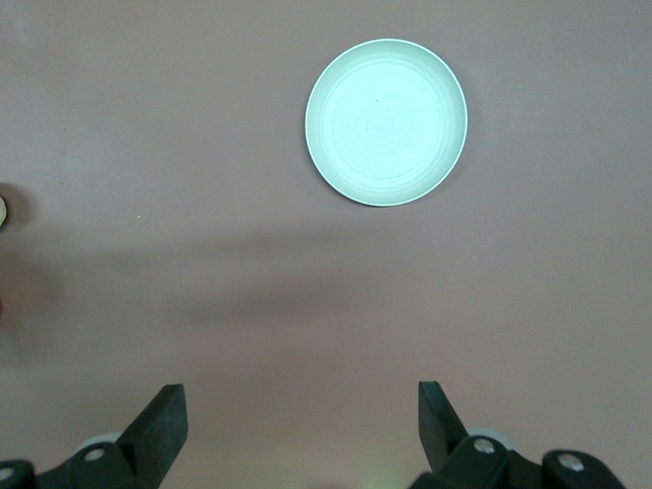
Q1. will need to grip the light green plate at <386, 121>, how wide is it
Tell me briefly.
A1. Probably around 224mm.

